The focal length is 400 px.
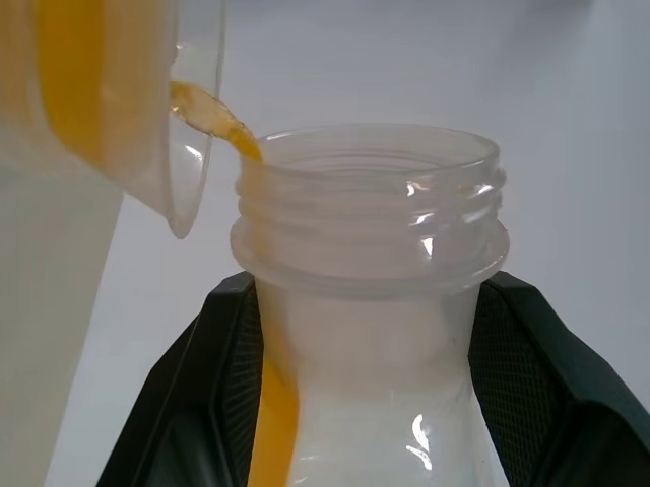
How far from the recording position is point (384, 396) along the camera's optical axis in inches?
3.46

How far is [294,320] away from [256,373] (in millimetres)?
13

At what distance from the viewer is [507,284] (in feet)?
0.254

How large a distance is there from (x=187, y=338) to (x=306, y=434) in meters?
0.043

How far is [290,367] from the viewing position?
87 millimetres

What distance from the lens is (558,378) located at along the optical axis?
60mm

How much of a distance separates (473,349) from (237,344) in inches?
1.98

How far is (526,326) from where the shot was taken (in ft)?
0.224

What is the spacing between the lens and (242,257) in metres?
0.084

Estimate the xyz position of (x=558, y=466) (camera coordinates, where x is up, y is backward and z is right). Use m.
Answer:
(-0.035, -0.062, 0.037)

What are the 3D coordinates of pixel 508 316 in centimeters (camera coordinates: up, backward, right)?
(-1.3, -7.2, 3.4)

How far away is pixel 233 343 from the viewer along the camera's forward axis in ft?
0.218

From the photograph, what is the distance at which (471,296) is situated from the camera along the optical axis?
0.261 ft

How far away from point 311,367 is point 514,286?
0.044 metres

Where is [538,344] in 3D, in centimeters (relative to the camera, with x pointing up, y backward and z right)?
(-1.7, -6.5, 3.6)

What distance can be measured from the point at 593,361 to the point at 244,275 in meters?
0.063

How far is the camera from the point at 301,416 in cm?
9.2
